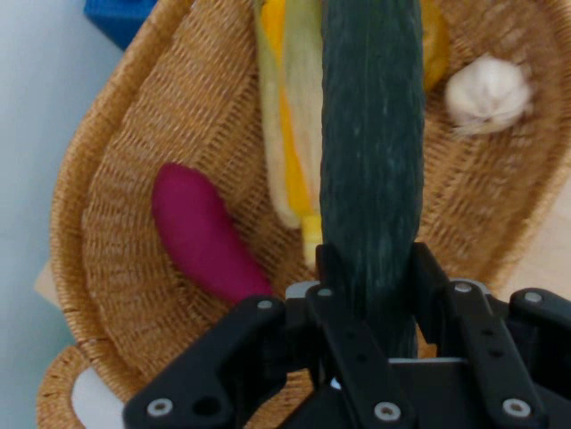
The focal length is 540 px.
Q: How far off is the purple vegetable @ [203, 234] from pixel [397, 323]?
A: Roughly 7.5 in
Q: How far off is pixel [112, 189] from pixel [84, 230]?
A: Roughly 1.3 in
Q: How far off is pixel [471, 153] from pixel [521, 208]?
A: Roughly 2.9 in
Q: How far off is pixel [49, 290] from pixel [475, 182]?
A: Roughly 12.0 in
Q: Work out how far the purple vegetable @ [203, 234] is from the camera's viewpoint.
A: Roughly 13.6 in
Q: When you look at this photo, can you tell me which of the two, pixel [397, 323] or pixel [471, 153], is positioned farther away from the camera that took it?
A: Pixel [471, 153]
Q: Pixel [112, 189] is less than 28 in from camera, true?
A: Yes
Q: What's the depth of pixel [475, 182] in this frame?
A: Roughly 14.1 in
